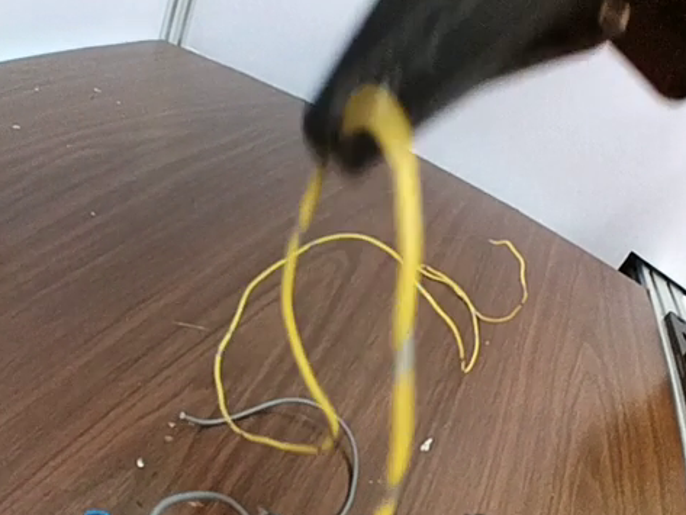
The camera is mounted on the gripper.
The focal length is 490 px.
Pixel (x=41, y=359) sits 7 in from the camera.
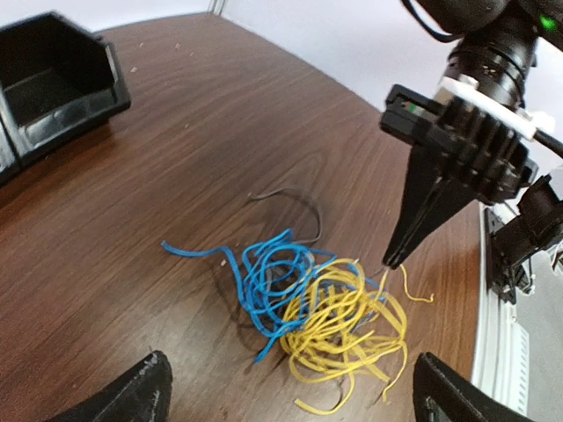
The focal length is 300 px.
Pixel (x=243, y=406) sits 6 in from the camera.
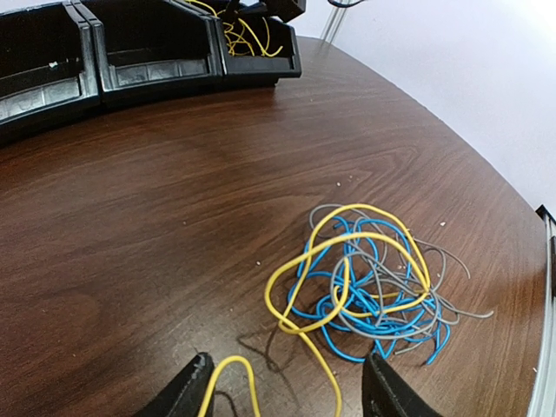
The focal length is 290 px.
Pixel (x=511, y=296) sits 10 in from the camera.
